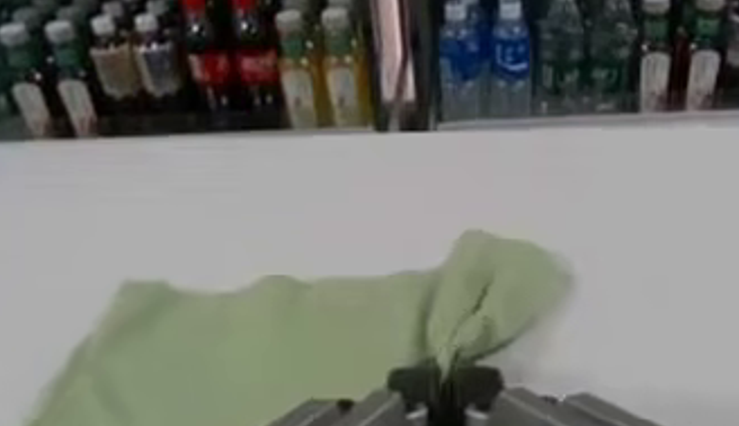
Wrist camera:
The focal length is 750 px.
Pixel (348, 39) sits 1169 millimeters from the camera.
The camera is separated from pixel (185, 37) by 1216 millimeters.
Between pixel (221, 43) and pixel (586, 64), the distance is 566 millimeters.
Relative to the camera, pixel (650, 406) sits at a depth of 210 millimeters.
